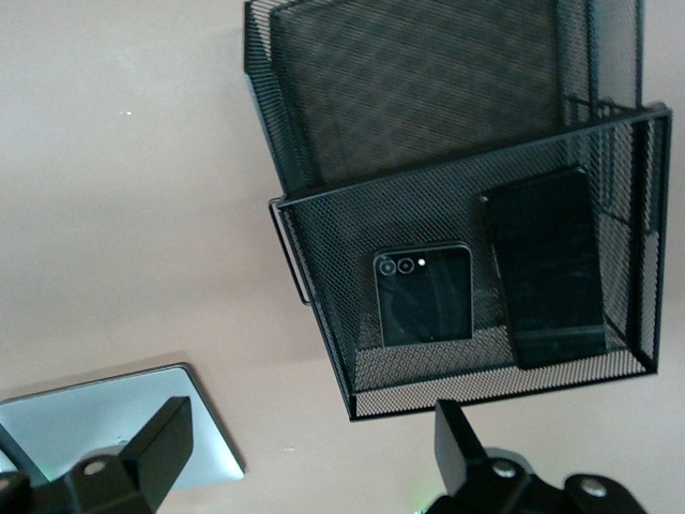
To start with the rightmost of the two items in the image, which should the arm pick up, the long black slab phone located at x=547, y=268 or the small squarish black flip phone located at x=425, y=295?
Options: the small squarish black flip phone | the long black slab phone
the long black slab phone

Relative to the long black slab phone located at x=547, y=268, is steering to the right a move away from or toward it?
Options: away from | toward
toward

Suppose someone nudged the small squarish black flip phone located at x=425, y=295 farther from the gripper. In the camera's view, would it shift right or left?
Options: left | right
right

